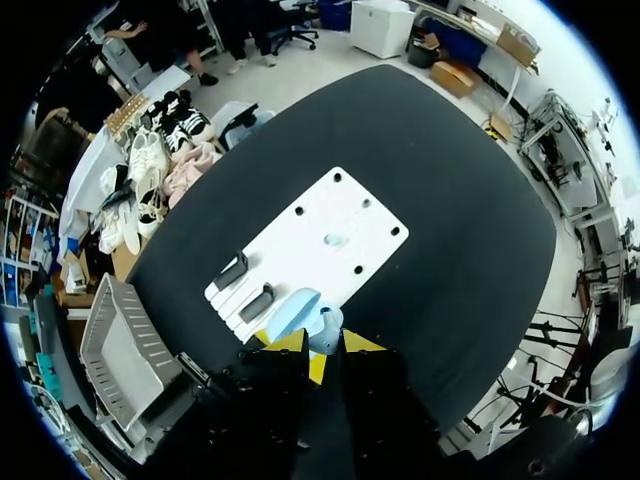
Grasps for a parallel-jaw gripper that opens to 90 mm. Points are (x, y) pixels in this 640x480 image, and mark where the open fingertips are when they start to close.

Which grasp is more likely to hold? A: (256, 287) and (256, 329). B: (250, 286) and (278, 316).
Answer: A

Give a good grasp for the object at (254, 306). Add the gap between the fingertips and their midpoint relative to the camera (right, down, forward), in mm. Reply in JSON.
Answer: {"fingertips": [[244, 325], [282, 280]], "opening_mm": 89, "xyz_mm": [-88, 74, 283]}

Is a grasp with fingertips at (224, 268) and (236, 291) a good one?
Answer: Yes

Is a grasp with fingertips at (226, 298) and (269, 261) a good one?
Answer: No

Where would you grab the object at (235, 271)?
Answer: [[228, 262], [244, 284]]

